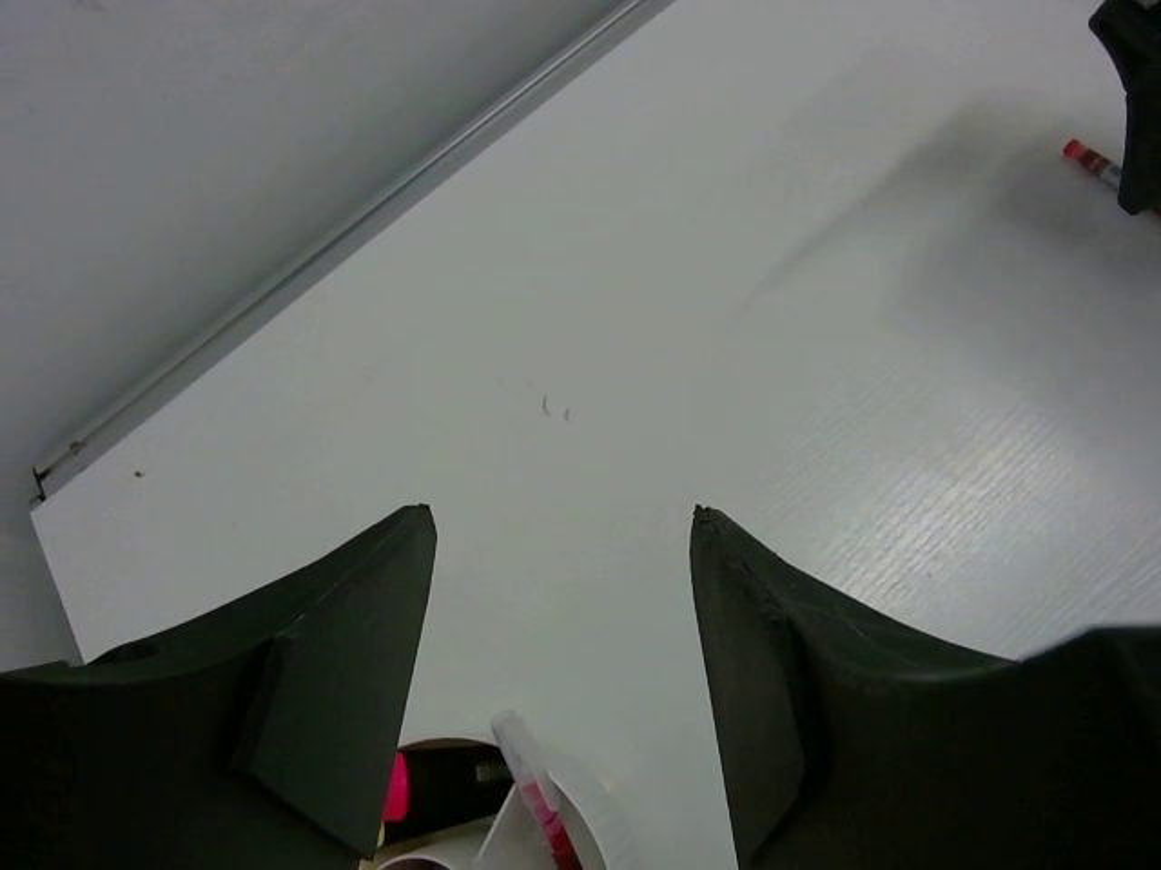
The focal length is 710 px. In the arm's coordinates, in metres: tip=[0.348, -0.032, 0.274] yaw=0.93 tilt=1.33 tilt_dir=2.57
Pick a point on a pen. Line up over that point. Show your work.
Pen: pixel (517, 744)
Going straight down, the gripper lands at: (714, 674)
Error right in the image ~ -0.068 m
Error up in the image ~ -0.036 m
Image right, in the arm's axes = (cos(yaw), sin(yaw)) = (cos(0.93), sin(0.93)) = (0.598, 0.802)
Image up, in the arm's axes = (-sin(yaw), cos(yaw)) = (-0.802, 0.598)
Move = error right * image right + error up * image up = -0.068 * (0.598, 0.802) + (-0.036) * (-0.802, 0.598) = (-0.012, -0.076) m
Target = tip + move = (0.348, -0.032) + (-0.012, -0.076) = (0.336, -0.108) m
Length of the move = sqrt((-0.012)**2 + (-0.076)**2) = 0.077 m
Lined up before moving (within 0.02 m)? 0.077 >= 0.02, so no
